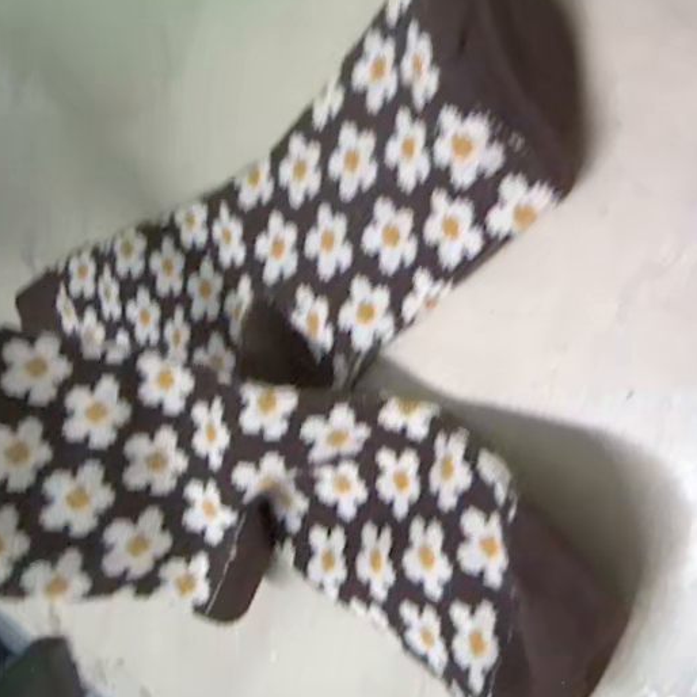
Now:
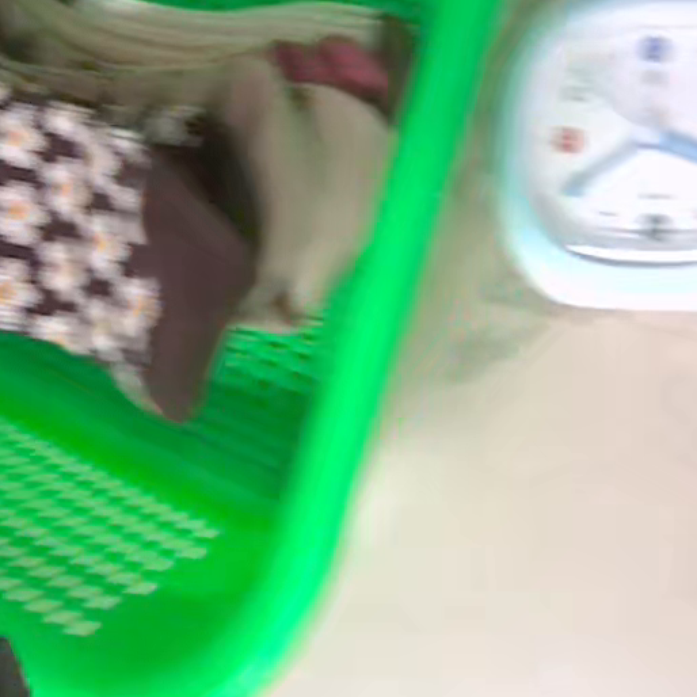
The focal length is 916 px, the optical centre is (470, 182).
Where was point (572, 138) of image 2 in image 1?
out of view
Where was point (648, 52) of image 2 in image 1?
out of view
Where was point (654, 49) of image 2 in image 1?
out of view
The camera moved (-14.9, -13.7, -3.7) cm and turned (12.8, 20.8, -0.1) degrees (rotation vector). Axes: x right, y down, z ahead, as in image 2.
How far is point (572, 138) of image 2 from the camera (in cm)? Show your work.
Match in image 1: out of view, so can't triangulate
Depth by eye: about 28.4 cm
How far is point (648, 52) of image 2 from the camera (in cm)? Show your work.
Match in image 1: out of view, so can't triangulate
Depth by eye: about 28.2 cm
